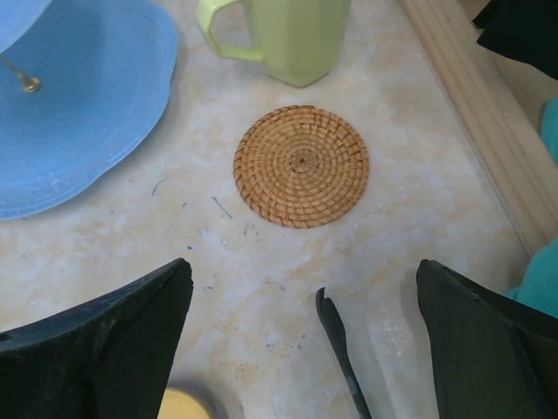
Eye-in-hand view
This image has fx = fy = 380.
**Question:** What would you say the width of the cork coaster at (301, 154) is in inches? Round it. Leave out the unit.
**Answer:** 4

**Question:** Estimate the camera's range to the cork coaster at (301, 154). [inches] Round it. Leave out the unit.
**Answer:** 12

